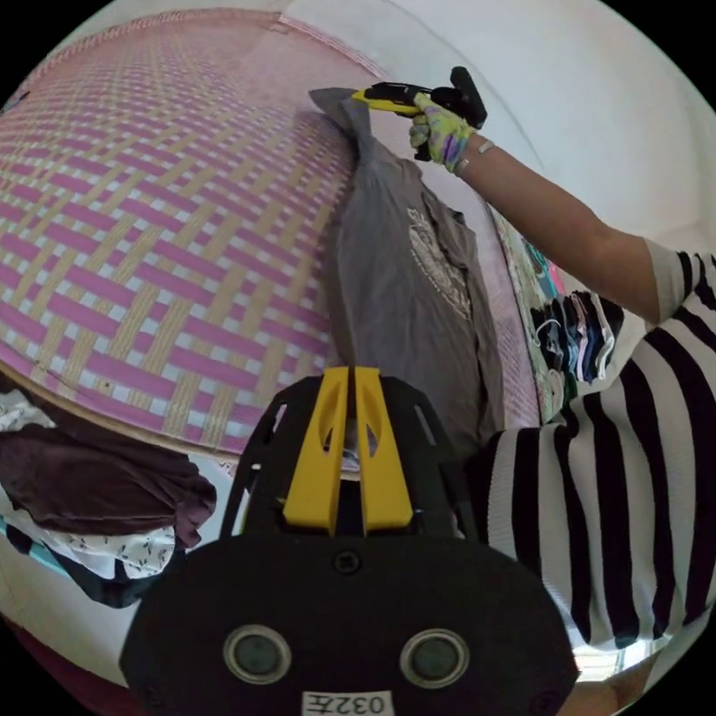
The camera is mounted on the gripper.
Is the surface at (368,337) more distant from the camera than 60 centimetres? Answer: no
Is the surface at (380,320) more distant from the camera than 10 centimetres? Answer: yes
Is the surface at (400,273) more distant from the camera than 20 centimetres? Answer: yes
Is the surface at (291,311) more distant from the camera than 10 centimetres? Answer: yes
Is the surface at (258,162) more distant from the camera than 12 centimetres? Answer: yes
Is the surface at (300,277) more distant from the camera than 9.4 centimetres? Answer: yes
